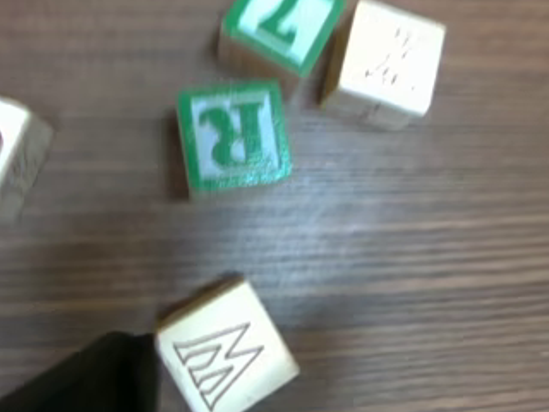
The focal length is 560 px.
Based on the image, should the gripper go left or right to approach the pale wooden cube at (225, 354)?
A) right
B) left
B
Does the gripper overshoot the pale wooden cube at (225, 354) with its fingertips when it advances 80 millimetres in its pointing direction?
A) No
B) Yes
B
